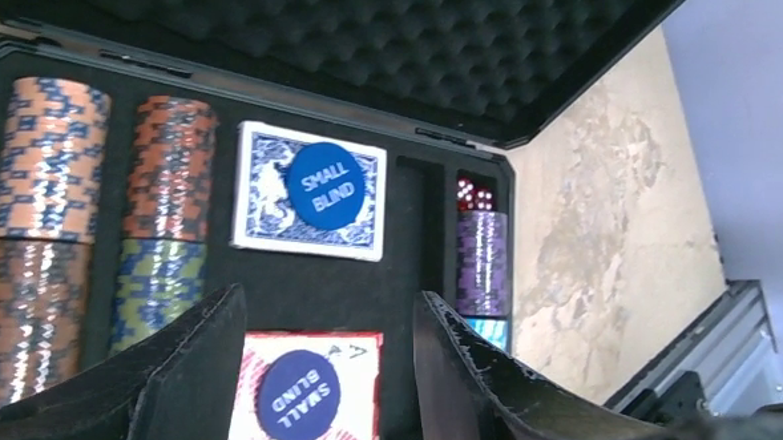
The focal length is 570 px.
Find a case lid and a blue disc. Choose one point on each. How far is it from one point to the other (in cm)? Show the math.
Case lid: at (442, 3), depth ≈ 29.7 cm
Blue disc: at (301, 388), depth ≈ 29.1 cm
Gap across the image ≈ 21.2 cm
Depth gap = 29.7 − 29.1 = 0.6 cm
Distance = √(gap across the image² + depth gap²) = √(21.2² + 0.6²) = 21.2 cm
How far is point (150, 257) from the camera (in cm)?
25.4
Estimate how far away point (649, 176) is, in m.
0.613
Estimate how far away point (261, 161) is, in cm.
29.7
